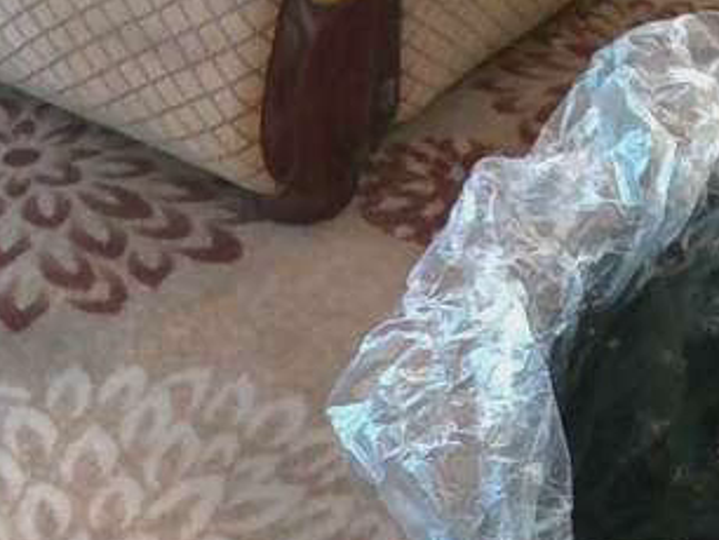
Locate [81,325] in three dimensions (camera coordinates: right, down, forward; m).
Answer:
(-0.236, 0.049, 0.815)

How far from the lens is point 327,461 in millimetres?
695

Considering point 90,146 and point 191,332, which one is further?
point 90,146

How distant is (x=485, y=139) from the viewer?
1.079m

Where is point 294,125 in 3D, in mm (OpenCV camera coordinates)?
(-54, -126, 833)

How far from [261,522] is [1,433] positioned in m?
0.219

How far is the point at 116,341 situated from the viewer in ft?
2.622

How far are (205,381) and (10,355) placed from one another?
164mm

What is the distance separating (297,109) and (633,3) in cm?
80.5

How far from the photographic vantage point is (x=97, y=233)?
36.27 inches

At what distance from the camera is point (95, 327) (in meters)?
0.813

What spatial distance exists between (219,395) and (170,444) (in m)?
0.061

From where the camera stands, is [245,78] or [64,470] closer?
[64,470]

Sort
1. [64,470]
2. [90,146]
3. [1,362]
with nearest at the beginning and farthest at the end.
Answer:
[64,470], [1,362], [90,146]

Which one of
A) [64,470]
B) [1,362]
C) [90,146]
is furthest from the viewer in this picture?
[90,146]

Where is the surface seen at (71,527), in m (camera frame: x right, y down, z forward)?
(-0.197, 0.179, 0.647)

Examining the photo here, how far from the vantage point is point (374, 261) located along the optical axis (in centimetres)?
89.4

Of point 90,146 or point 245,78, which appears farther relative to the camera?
point 90,146

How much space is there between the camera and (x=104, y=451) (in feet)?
2.303

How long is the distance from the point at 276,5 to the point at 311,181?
0.573 ft

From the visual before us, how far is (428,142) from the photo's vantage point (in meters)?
1.074

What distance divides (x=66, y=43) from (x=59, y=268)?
21.5 cm

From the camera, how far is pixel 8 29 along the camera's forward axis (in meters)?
0.949
